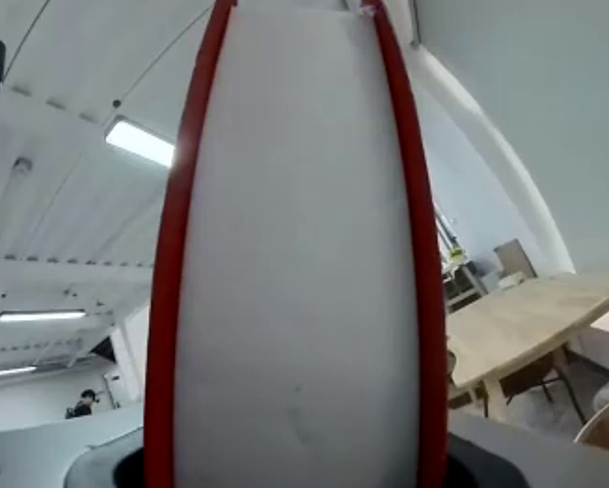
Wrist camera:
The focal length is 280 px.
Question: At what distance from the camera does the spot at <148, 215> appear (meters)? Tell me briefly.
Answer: The depth is 2.83 m.

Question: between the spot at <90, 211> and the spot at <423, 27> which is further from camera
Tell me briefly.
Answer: The farther one is the spot at <90, 211>.

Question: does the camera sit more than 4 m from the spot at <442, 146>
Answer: no

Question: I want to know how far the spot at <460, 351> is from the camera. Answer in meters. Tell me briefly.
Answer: The camera is 1.06 m from the spot at <460, 351>.

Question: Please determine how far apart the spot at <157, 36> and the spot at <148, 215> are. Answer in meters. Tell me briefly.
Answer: 1.95 m

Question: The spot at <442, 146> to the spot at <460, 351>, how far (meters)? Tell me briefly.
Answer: approx 1.84 m

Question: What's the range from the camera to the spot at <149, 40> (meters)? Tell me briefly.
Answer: The camera is 1.33 m from the spot at <149, 40>.

